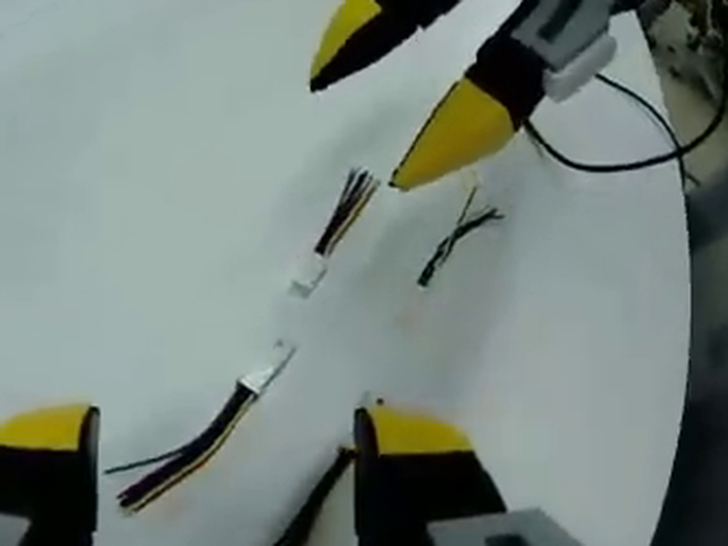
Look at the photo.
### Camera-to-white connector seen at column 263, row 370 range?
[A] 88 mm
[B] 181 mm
B

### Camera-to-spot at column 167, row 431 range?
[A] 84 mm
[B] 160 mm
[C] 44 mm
B

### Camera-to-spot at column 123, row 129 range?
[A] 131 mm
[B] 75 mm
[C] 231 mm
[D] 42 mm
C

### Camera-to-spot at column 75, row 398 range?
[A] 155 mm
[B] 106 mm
A

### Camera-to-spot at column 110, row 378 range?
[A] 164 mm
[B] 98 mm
A

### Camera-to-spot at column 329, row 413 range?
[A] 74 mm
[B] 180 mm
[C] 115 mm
B

